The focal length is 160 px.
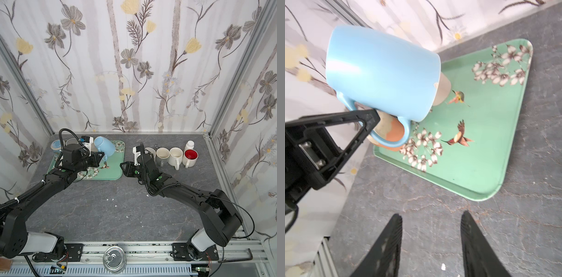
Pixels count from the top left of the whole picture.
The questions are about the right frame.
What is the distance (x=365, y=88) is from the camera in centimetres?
15.8

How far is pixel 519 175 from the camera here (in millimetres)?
235

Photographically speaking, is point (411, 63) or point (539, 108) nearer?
point (411, 63)

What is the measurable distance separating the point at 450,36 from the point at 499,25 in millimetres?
168

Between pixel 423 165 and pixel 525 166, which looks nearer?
pixel 525 166

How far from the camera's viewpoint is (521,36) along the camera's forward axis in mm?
319

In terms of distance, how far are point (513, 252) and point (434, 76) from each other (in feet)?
0.773

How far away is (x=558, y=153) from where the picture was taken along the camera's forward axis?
0.211m

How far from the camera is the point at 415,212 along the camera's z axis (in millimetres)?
352

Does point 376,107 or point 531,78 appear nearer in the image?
point 376,107

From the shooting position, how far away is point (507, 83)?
0.299 m

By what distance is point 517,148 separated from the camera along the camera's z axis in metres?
0.250

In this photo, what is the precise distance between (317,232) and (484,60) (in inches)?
29.69

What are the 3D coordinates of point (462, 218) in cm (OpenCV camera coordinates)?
(2.3, 4.4, 9.3)

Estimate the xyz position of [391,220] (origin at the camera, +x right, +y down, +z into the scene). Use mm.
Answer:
(-18, 43, 90)

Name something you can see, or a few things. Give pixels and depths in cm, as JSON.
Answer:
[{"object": "tray", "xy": [479, 156], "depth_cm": 28.7}, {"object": "mug", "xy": [381, 71], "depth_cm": 15.1}]

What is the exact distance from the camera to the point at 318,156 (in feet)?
0.533

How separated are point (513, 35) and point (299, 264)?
35.58 inches
